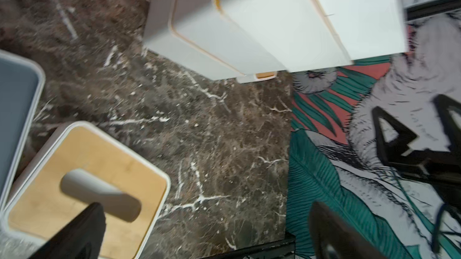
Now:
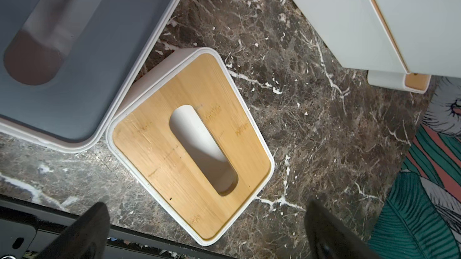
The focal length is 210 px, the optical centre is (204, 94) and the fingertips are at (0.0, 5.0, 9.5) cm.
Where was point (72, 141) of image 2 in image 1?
out of view
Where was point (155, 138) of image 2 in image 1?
[51, 206]
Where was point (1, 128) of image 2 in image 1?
out of view
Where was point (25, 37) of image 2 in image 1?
out of view
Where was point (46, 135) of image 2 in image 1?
out of view
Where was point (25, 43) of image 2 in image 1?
out of view
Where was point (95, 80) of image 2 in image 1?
out of view
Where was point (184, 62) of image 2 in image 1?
[58, 141]
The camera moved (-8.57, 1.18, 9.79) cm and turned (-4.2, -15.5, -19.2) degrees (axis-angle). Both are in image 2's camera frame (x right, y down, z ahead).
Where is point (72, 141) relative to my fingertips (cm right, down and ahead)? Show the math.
In image 1: out of view, so can't triangulate
Depth ~ 16.3 cm
Right of the camera ~ -10.2 cm
Down from the camera ~ 3.5 cm
Offset = (right, down, depth) - fingertips = (-10.2, 3.5, 16.3) - (0.0, 5.0, 9.5) = (-10.2, -1.5, 6.8) cm
Is that point where the fingertips would close? no
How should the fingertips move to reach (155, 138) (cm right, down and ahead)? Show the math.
In image 1: (51, 206)
Lens distortion: small
With the camera's turn undone = (51, 206) rotated by (4.2, 15.5, 19.2) degrees = (107, 135)
Shift in x = 107 - 155 = -48 px
Pixels from centre = 107 - 204 = -97 px
Depth = (focal length * move right - pixels from centre * move ahead) / shift = (210 * (-8.57) - (-97) * 9.79) / (-48) = (-1799.7 - (-949.63)) / (-48) = -850.07 / (-48) = 17.7 cm
Right of the camera ~ -4.1 cm
Down from the camera ~ 3.5 cm
Offset = (right, down, depth) - fingertips = (-4.1, 3.5, 17.7) - (0.0, 5.0, 9.5) = (-4.1, -1.5, 8.2) cm
Is that point where the fingertips would close? no
